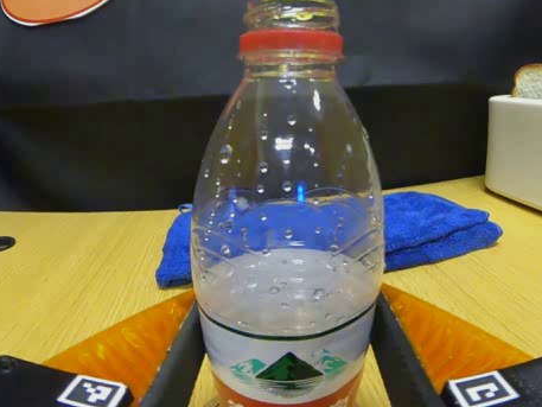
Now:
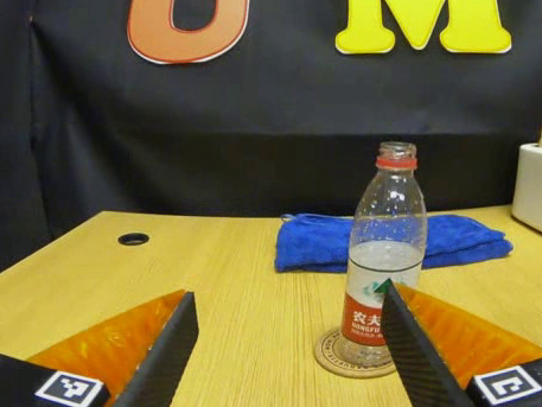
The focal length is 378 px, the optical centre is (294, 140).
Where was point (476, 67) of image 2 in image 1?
[423, 2]
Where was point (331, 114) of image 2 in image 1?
[237, 68]
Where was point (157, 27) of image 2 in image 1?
out of view
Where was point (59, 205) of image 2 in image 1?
out of view
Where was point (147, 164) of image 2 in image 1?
[25, 150]
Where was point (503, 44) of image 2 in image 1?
out of view
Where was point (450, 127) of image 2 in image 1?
[395, 77]
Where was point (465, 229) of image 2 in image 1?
[431, 211]
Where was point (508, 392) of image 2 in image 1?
on the gripper
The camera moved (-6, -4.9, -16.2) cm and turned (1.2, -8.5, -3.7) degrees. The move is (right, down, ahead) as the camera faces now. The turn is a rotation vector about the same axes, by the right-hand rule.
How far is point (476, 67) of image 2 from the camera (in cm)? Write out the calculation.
In image 1: (423, 2)
Lens distortion: too large to triangulate
Estimated depth ≈ 63.0 cm
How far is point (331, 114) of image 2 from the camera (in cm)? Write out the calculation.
In image 1: (237, 68)
Lens distortion: too large to triangulate
Estimated depth ≈ 66.0 cm
